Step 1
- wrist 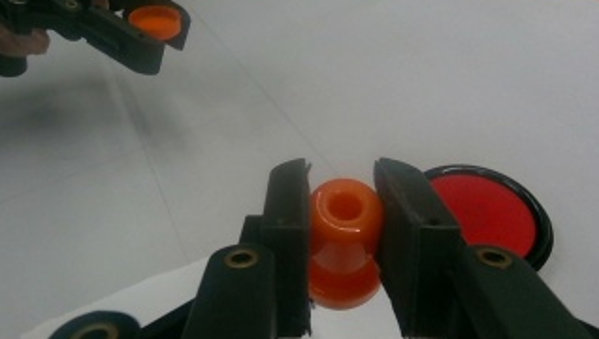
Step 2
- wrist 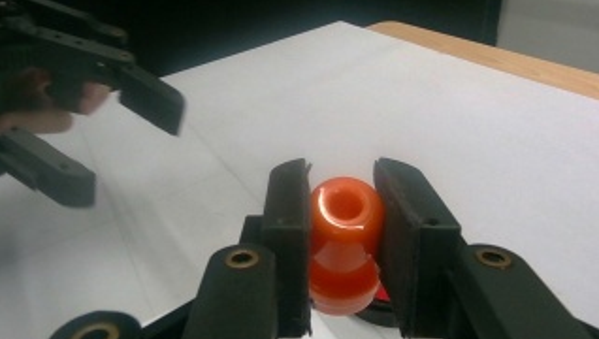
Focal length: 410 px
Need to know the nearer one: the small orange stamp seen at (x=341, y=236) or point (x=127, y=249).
The small orange stamp seen at (x=341, y=236).
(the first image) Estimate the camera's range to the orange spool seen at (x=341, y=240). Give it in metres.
0.080 metres.
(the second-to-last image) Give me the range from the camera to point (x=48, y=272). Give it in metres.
0.207 metres.
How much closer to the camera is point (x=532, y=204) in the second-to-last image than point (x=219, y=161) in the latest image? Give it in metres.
0.159 metres.
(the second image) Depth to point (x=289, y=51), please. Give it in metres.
0.536 metres.
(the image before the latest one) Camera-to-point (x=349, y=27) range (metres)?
0.361 metres.
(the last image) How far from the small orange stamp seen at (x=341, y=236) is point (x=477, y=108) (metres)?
0.330 metres.
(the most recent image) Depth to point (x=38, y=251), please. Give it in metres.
0.281 metres.
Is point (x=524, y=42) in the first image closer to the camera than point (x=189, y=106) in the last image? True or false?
True.
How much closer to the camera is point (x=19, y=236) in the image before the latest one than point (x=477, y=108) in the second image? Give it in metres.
0.140 metres.
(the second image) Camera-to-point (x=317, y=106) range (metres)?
0.405 metres.
